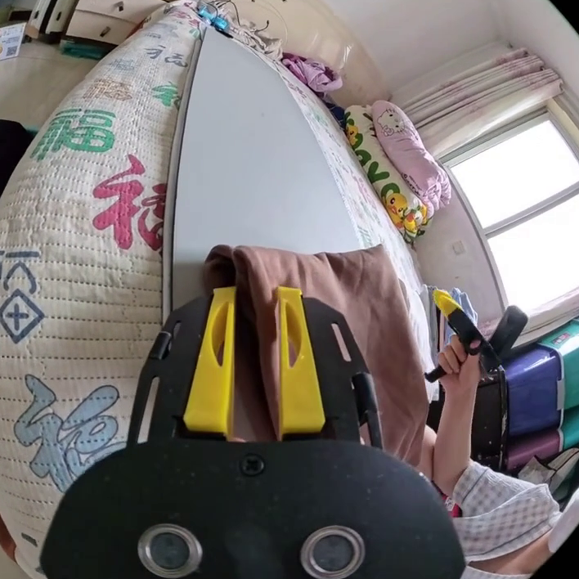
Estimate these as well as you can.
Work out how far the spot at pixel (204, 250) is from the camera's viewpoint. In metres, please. Somewhere near 0.214 metres.
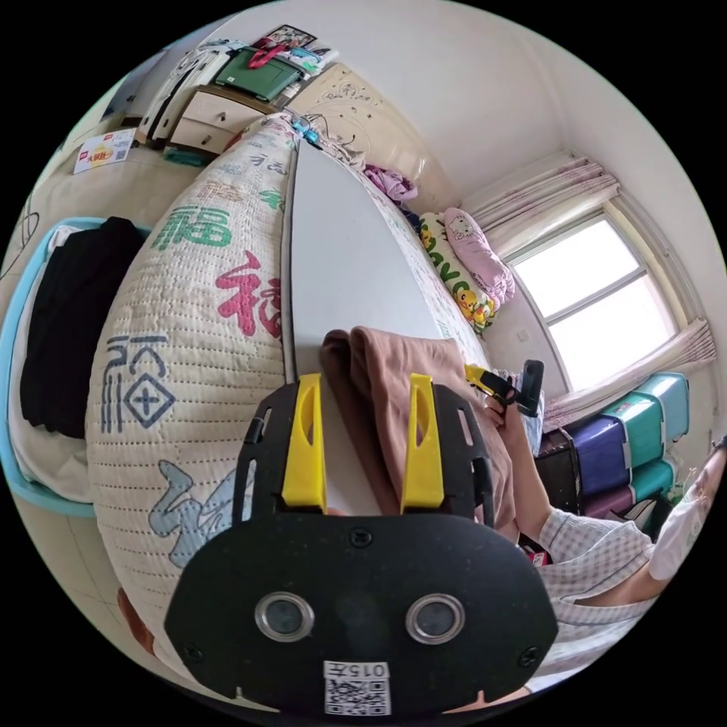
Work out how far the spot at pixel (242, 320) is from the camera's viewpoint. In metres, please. Somewhere near 0.179 metres.
